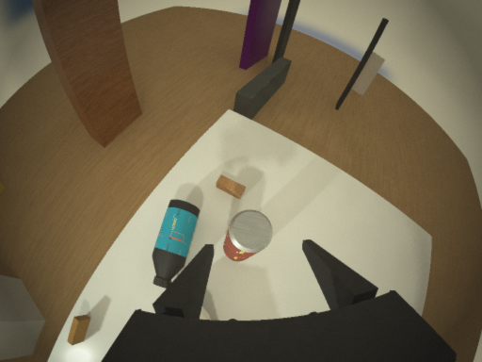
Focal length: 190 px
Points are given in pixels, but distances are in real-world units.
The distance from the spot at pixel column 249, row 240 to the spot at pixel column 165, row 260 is 139 mm.
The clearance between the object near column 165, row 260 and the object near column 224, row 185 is 67 mm.
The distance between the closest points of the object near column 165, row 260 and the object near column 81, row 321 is 173 mm.
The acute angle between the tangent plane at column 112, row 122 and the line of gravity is 0 deg.
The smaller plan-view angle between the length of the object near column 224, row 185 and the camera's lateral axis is 26 deg.
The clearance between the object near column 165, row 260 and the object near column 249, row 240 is 54 mm.
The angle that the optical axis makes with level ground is 60 deg.
